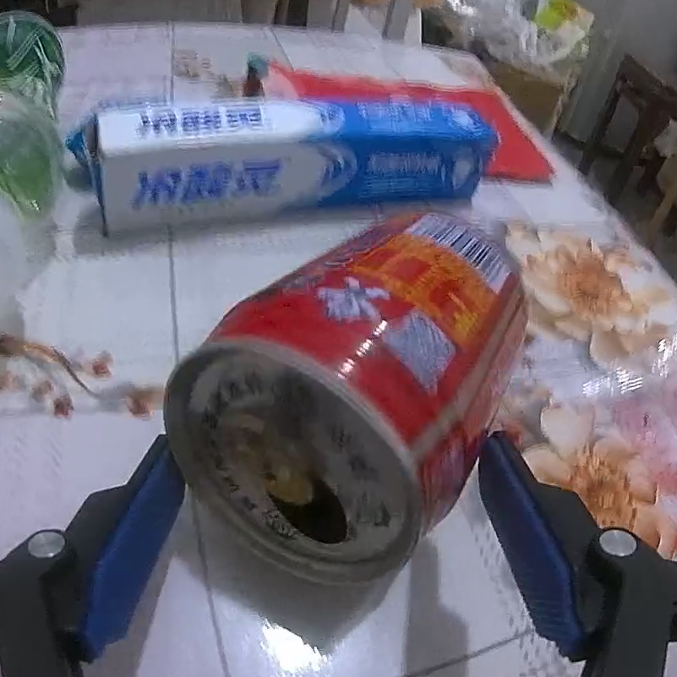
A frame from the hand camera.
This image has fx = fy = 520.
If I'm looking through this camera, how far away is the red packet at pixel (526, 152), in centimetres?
33.8 centimetres

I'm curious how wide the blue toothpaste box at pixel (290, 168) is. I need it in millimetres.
53 millimetres

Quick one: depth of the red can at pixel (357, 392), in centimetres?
8.6 centimetres

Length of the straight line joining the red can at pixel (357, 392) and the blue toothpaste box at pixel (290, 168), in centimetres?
15.7 centimetres

